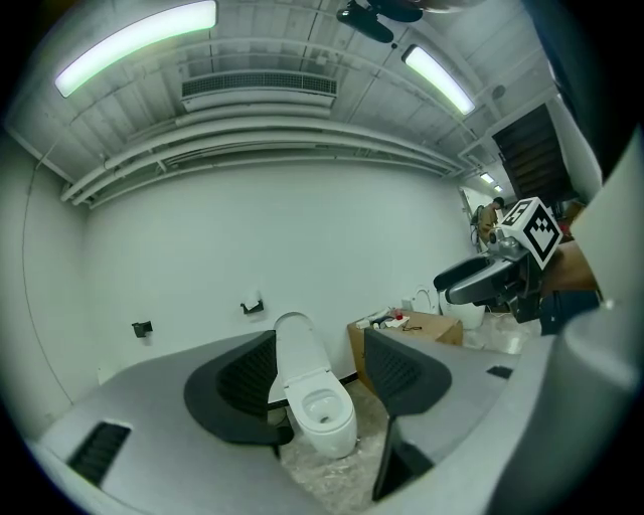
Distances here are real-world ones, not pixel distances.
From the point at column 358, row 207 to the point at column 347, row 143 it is 0.77 metres.
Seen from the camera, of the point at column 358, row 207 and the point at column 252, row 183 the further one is the point at column 358, row 207.
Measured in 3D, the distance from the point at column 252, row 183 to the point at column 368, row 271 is 1.56 metres.
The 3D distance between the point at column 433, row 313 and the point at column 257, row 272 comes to 2.00 metres.
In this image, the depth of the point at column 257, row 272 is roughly 1.30 metres.
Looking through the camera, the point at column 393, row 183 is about 2.04 metres away.
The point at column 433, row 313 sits 1.53 metres from the camera.
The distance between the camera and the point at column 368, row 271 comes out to 1.64 metres.
